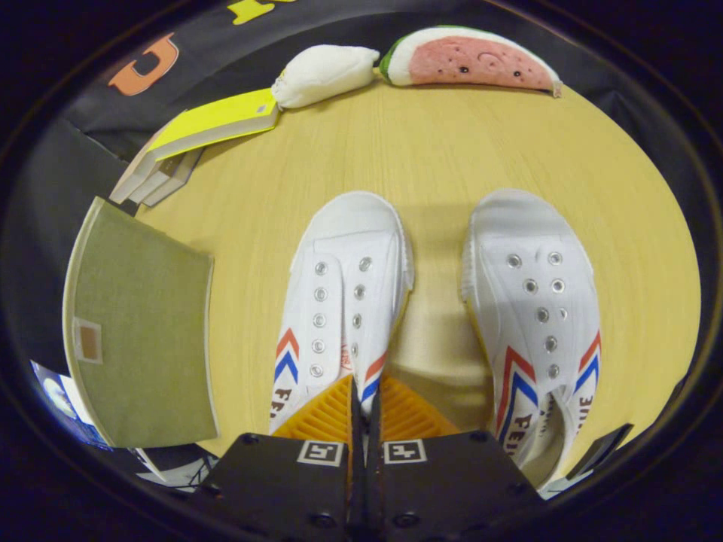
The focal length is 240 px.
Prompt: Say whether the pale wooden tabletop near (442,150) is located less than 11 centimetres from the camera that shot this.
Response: Nope

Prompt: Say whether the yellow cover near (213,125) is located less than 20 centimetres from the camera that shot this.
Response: Nope

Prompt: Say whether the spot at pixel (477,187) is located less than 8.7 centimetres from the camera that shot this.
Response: Nope

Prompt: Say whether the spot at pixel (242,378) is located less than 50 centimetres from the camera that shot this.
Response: Yep

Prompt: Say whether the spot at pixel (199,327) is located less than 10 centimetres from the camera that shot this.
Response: Nope

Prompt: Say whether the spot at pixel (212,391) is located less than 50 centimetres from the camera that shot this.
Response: Yep

